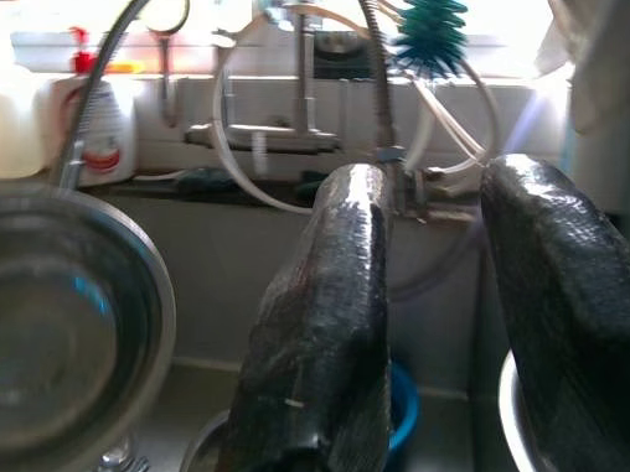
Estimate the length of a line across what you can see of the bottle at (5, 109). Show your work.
Physical size ~ 18.4 cm
Opposite edges: (0, 30), (10, 178)
Size in the image = sqrt((10 - 0)**2 + (178 - 30)**2) = 148 px
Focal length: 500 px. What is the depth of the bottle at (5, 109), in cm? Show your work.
Depth = focal length * physical size / size in the image = 500 * 18.4 / 148 = 62.2 cm
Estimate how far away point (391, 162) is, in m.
0.364
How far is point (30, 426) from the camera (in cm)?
27.9
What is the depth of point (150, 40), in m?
0.633
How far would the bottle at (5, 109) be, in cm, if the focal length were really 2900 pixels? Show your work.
Depth = focal length * physical size / size in the image = 2900 * 18.4 / 148 = 360.5 cm
